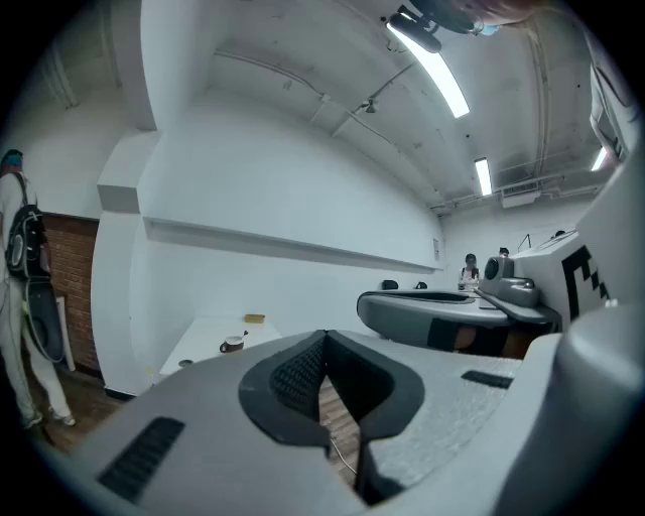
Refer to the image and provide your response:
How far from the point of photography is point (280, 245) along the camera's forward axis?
1.470 metres

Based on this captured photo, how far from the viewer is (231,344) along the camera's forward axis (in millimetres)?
606

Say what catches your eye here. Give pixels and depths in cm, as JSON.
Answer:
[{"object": "table", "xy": [197, 348], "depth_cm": 56.8}, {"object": "cup", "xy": [233, 343], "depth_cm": 62.2}]

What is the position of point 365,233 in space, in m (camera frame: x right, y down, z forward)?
(0.543, -0.297, 1.919)

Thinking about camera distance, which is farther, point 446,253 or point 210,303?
point 446,253

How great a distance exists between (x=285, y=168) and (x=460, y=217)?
4.662 meters

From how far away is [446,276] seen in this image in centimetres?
359.4

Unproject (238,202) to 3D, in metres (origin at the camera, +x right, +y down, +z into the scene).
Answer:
(-0.715, -0.457, 1.148)

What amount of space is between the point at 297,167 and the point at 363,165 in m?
1.179

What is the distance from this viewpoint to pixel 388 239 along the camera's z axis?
7.183 feet

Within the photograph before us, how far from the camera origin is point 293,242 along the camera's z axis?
145.3 cm

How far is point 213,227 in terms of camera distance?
104.7 cm

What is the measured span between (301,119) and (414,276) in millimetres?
3322

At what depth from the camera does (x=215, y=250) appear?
3.769ft

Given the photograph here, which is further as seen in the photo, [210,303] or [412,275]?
[412,275]

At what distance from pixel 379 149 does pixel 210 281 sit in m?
2.841

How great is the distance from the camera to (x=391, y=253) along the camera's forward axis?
2.187 metres

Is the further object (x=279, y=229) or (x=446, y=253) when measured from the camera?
(x=446, y=253)
